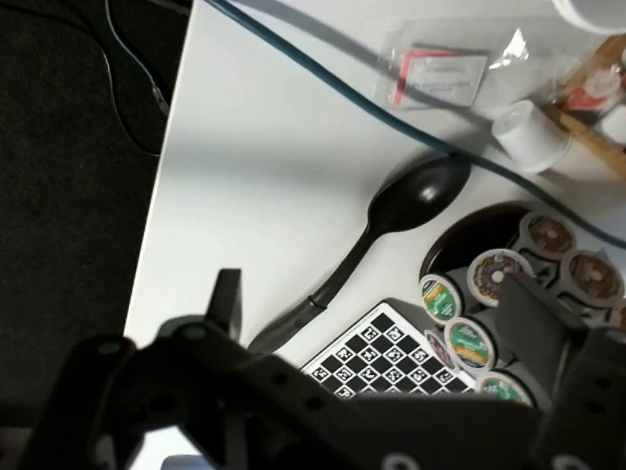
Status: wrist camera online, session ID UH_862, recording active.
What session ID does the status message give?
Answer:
The session ID is UH_862.
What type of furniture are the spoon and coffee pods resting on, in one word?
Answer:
Table
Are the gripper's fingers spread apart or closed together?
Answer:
Open, spread apart
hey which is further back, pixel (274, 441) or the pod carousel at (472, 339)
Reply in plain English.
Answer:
When pixel (274, 441) and the pod carousel at (472, 339) are compared by camera distance, the farther is the pod carousel at (472, 339).
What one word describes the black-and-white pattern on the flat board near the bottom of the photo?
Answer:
Checkerboard
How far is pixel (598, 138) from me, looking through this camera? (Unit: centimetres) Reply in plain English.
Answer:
The depth of pixel (598, 138) is 40.5 centimeters.
